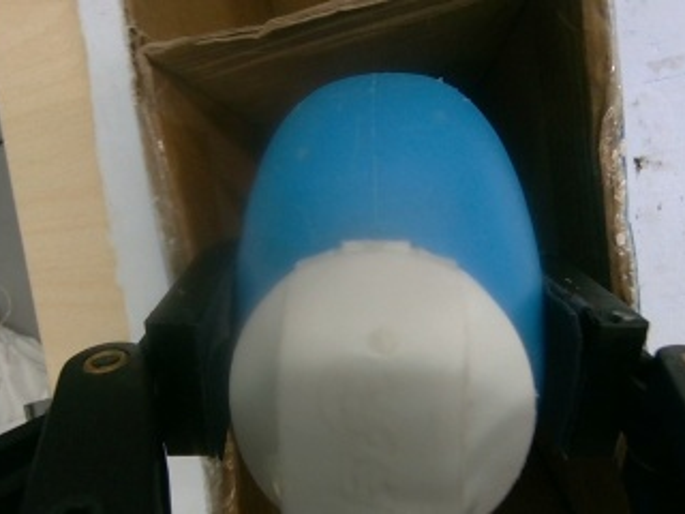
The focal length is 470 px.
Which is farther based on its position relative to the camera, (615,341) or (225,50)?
(225,50)

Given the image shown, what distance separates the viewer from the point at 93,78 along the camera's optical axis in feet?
0.95

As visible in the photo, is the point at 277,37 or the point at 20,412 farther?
the point at 20,412

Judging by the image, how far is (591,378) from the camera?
0.07 metres

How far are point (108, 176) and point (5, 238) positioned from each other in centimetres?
101.3

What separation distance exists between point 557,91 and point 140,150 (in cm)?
25.3

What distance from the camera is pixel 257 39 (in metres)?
0.10

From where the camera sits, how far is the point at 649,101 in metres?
0.24

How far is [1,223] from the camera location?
107.0 cm

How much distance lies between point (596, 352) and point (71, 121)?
1.107 ft

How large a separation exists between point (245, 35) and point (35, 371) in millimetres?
1206

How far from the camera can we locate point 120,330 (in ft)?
1.01

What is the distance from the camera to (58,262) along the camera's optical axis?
0.32 m

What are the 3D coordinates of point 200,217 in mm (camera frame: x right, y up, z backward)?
(-30, 8, -97)

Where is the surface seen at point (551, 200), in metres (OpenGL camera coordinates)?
(0.049, 0.013, -0.111)

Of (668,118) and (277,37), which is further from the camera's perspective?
(668,118)

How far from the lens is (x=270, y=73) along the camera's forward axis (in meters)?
0.12
